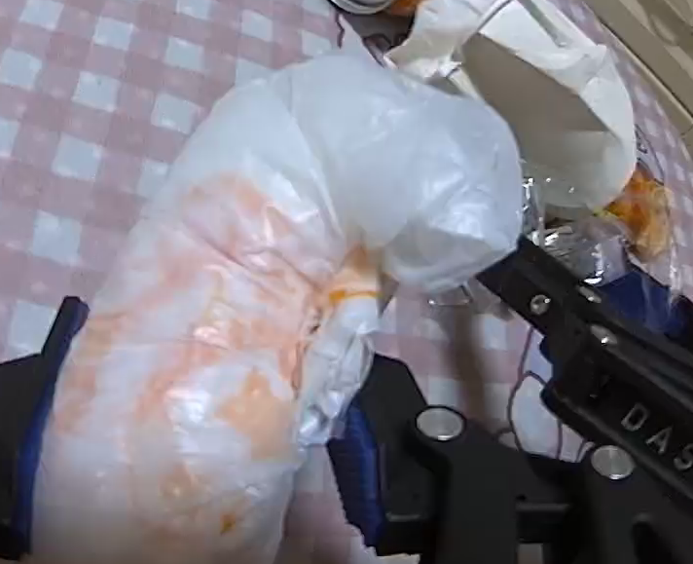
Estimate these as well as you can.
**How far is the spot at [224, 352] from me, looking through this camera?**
82 mm

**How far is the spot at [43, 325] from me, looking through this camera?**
129 mm

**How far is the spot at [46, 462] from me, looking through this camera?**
73 mm

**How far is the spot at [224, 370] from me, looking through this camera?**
81 mm

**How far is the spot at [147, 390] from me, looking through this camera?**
76 mm

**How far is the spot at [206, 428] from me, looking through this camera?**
76 mm

